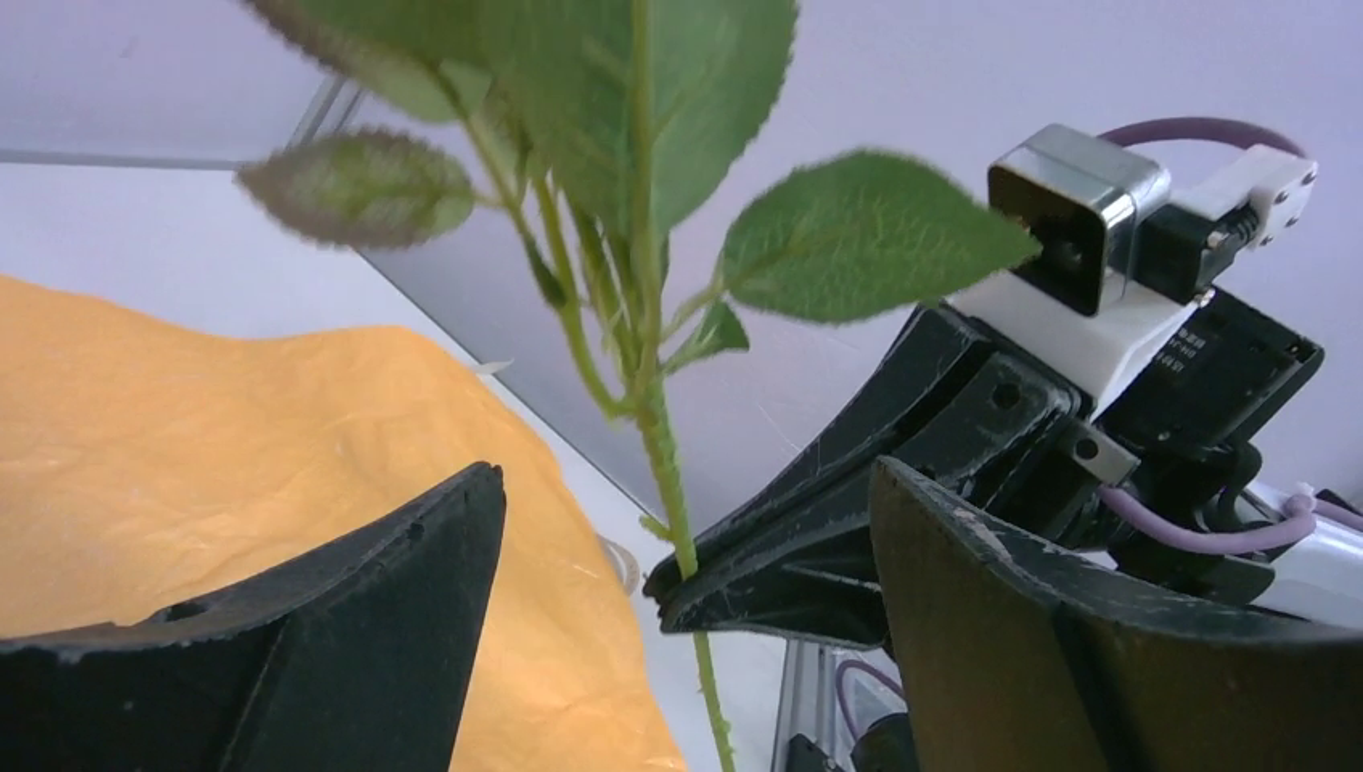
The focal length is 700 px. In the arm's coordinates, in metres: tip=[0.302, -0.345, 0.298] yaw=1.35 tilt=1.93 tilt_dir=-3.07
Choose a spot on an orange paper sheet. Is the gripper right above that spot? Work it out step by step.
Orange paper sheet: pixel (206, 451)
Spot straight below the gripper: below the image
Error right in the image ≈ -0.150 m
Error up in the image ≈ 0.228 m
Image right, in the arm's axes = (cos(yaw), sin(yaw)) = (cos(1.35), sin(1.35)) = (0.219, 0.976)
Image up, in the arm's axes = (-sin(yaw), cos(yaw)) = (-0.976, 0.219)
Move = error right × image right + error up × image up = -0.150 × (0.219, 0.976) + 0.228 × (-0.976, 0.219) = (-0.255, -0.096) m
Target = tip + move = (0.302, -0.345) + (-0.255, -0.096) = (0.047, -0.441) m
Length of the move = √((-0.255)² + (-0.096)²) = 0.272 m
Lined up (within 0.02 m)? 0.272 ≥ 0.02, so no
